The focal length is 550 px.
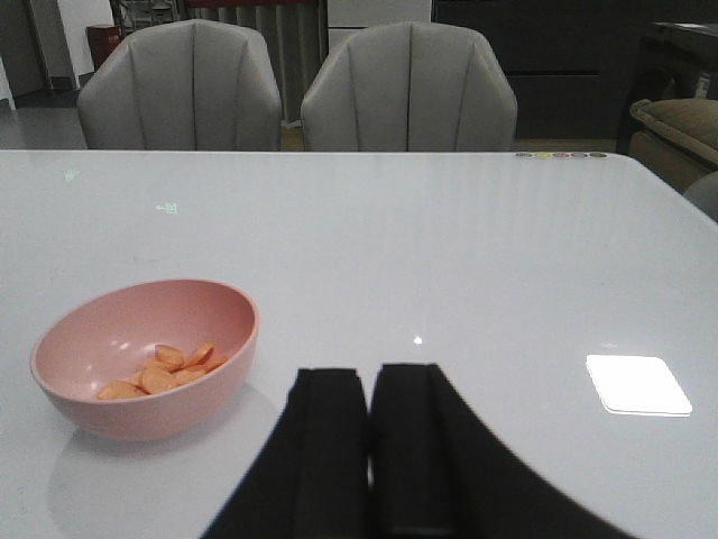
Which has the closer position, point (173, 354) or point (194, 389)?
point (194, 389)

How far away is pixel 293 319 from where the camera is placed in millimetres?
461

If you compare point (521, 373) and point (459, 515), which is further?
point (521, 373)

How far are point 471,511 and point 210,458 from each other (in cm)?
28.7

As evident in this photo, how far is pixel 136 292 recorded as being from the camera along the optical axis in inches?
15.39

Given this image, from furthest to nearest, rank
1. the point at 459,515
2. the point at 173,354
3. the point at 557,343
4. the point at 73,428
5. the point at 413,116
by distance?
the point at 413,116 → the point at 557,343 → the point at 173,354 → the point at 73,428 → the point at 459,515

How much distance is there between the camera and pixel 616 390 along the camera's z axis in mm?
380

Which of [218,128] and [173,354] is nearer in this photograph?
[173,354]

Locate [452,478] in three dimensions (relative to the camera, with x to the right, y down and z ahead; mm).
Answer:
(14, 33, 83)

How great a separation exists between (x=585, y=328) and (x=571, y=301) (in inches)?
1.65

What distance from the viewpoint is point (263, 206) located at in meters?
0.697

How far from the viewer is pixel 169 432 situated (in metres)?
0.311

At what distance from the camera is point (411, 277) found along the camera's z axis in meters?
0.525

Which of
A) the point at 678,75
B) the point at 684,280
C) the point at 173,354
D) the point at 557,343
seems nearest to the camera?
the point at 173,354

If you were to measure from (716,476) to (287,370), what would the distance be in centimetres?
27.1

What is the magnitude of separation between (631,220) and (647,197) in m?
0.089

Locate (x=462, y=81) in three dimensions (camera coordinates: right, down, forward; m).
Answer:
(0.238, -0.390, 1.237)

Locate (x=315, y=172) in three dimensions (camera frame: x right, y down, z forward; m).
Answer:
(-0.059, -0.124, 0.815)

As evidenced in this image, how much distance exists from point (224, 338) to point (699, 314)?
0.384 metres

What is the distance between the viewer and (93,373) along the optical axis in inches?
14.17

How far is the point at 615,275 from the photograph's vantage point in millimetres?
524

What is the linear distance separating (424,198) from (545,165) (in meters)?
0.231

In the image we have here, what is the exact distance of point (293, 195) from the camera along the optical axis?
72.9cm
